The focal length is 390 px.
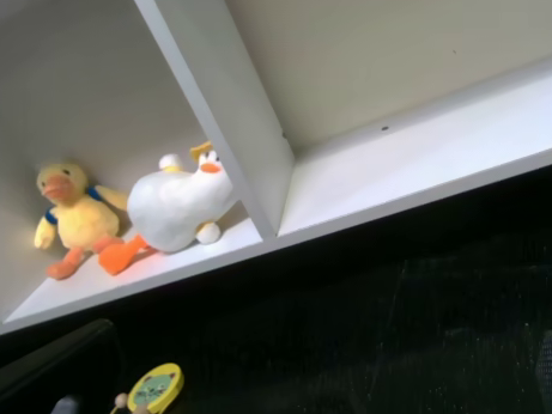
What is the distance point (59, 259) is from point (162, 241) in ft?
0.694

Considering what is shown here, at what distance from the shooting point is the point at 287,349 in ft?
1.101

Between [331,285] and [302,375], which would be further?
[331,285]

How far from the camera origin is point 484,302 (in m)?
0.285

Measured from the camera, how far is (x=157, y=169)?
48.2 cm

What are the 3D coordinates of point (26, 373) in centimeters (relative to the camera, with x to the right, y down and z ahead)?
(-4.8, 3.2, 7.9)

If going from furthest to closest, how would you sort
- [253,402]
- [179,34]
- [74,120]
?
[74,120] → [253,402] → [179,34]

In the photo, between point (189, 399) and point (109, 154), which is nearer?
point (189, 399)

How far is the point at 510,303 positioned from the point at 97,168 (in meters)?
0.461

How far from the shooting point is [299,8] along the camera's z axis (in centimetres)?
41.5

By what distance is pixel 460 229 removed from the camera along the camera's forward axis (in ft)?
1.183

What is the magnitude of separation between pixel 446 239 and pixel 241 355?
21.8cm

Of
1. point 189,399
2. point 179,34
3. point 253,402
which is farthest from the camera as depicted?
point 189,399

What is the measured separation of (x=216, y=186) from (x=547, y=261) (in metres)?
0.277

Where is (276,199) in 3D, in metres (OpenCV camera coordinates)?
(0.001, -0.007, 0.356)

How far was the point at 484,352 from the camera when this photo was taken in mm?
253

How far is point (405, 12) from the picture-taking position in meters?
0.404

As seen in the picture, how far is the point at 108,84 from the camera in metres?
0.440

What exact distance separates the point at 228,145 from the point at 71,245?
0.910 ft

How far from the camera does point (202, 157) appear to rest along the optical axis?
0.359 m

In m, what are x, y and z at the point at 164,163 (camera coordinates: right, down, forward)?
(-0.106, -0.042, 0.385)

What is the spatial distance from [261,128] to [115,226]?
8.90 inches

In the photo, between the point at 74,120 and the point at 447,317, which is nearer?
the point at 447,317
